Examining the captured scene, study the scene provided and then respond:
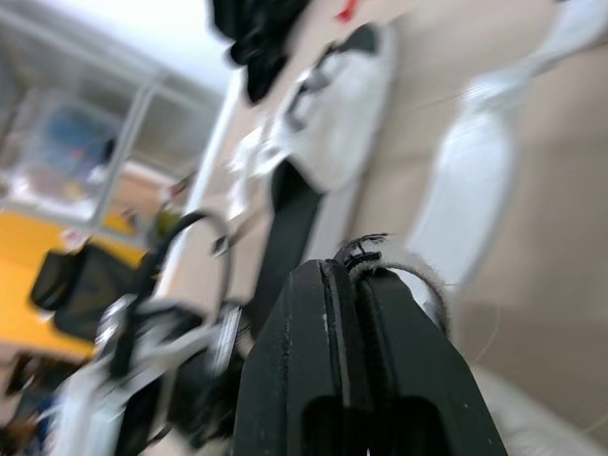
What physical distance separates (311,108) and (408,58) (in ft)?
0.295

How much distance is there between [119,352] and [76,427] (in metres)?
0.032

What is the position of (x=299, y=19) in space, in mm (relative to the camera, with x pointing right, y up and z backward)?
(-6, 286, -552)

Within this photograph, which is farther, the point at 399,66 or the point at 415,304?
the point at 399,66

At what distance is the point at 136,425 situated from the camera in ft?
0.585

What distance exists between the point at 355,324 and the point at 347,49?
12.40 inches

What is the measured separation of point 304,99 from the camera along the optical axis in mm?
273

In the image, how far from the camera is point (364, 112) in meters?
0.288

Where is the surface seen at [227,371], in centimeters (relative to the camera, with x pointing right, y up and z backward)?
(-4.0, -7.5, -20.9)

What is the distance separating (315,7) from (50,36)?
0.830 meters

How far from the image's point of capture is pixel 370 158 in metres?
0.294

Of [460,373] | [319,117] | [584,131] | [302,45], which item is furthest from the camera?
[302,45]

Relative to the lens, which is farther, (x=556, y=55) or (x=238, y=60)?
(x=238, y=60)

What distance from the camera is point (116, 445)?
0.547ft

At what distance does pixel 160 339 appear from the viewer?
0.210 meters

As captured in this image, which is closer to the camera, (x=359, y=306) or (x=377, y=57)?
(x=359, y=306)

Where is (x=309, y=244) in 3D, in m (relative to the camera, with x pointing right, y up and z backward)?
(0.004, -0.011, -0.278)

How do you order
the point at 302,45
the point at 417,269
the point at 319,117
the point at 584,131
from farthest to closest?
the point at 302,45 → the point at 319,117 → the point at 584,131 → the point at 417,269

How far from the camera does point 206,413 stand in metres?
0.199

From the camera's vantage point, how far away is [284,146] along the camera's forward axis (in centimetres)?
26.3

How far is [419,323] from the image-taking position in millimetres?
68

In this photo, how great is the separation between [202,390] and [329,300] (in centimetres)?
15.9

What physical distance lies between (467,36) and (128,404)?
0.275m
